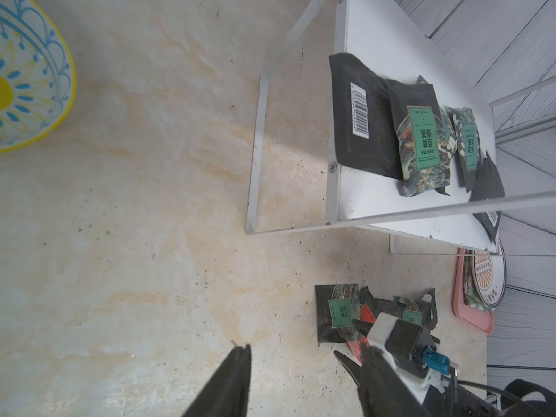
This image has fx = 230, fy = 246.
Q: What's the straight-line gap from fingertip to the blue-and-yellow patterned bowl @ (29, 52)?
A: Roughly 11.0 in.
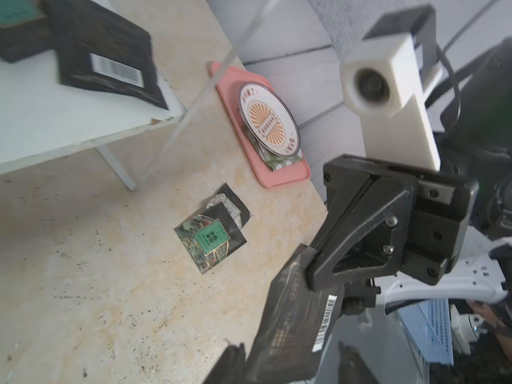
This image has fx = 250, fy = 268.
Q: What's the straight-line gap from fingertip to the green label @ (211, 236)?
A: Roughly 12.7 in.
